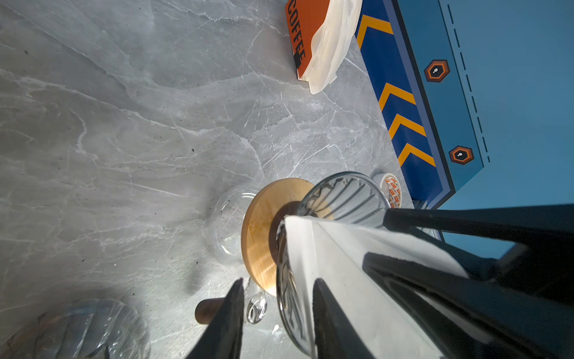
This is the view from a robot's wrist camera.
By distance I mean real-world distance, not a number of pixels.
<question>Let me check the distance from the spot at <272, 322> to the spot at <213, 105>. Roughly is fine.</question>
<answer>305 millimetres</answer>
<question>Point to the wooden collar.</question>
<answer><258, 236></answer>
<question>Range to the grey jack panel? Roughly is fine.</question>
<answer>not in the image</answer>
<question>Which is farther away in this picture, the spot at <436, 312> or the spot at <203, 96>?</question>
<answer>the spot at <203, 96></answer>
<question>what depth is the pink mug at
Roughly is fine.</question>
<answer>no pink mug visible</answer>
